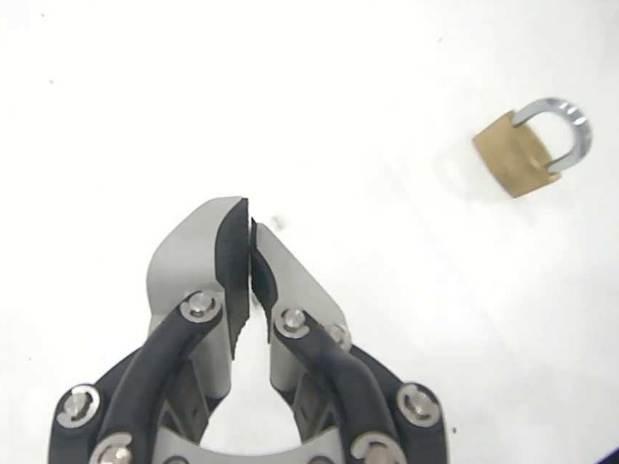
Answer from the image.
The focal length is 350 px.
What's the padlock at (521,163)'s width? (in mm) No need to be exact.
41
